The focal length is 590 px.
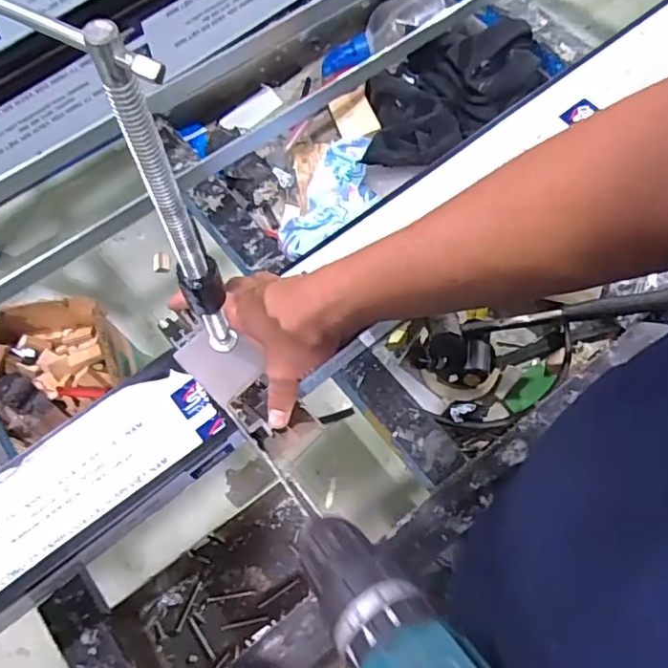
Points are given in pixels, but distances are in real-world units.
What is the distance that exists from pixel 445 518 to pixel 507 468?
77 mm

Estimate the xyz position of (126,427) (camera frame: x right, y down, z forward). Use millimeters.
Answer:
(-180, 81, 504)

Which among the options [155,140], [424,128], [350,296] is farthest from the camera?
[424,128]

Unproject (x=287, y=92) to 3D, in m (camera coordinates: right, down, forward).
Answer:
(-0.069, -0.355, 0.872)

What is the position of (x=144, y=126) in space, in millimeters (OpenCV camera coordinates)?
(-86, -94, 268)

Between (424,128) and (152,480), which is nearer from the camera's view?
(152,480)

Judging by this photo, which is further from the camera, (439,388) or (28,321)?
(28,321)

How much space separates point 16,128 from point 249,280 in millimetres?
355

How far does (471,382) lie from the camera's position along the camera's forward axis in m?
0.622

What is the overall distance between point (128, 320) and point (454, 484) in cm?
116.7

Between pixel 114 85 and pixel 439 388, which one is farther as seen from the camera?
pixel 439 388

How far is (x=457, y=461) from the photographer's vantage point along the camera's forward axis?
55.0cm

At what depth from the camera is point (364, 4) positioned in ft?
2.848

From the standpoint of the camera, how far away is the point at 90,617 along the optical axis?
1.621 feet

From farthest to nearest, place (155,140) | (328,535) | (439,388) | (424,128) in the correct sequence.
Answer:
(424,128) > (439,388) > (328,535) > (155,140)

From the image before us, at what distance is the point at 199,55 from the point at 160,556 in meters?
1.075

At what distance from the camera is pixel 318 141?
0.822 m

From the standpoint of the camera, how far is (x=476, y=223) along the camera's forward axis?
1.109ft

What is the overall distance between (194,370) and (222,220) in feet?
0.785

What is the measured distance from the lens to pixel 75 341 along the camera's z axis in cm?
132.5

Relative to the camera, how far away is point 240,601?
59.5cm

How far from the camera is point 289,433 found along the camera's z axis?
0.473 meters

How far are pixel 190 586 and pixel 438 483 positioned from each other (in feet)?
0.923
